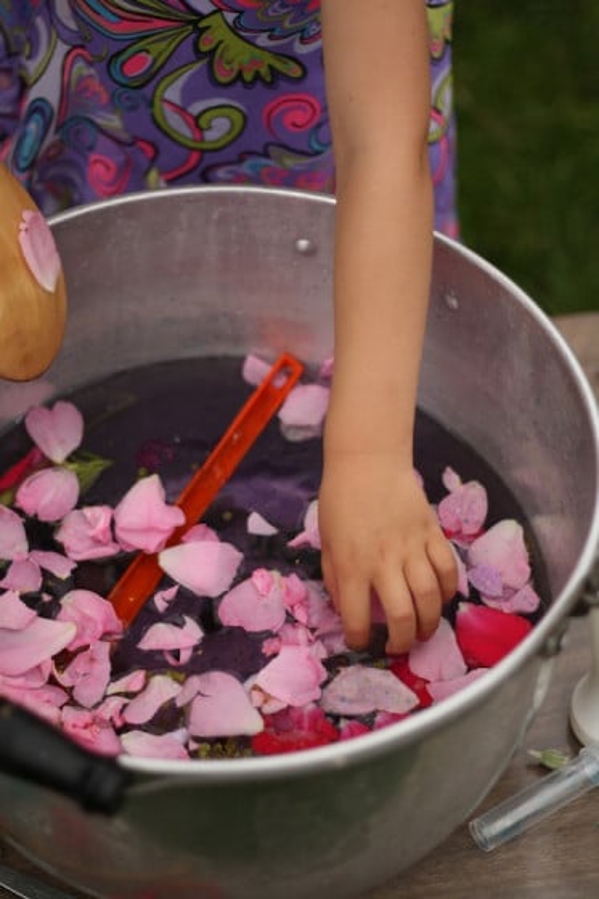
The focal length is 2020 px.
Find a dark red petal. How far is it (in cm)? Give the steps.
Location: (487, 633)
Opposite edges: (456, 634), (529, 631)
Span in pixels = sqrt((529 - 456)**2 + (634 - 631)**2) = 73 px
Physical span ~ 3.8 cm
Distance from the camera = focal length * physical span / span in pixels = 2020 * 3.8 / 73 = 105.2 cm
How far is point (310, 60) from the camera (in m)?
1.216
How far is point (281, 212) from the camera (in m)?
1.170
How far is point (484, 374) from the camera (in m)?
1.155
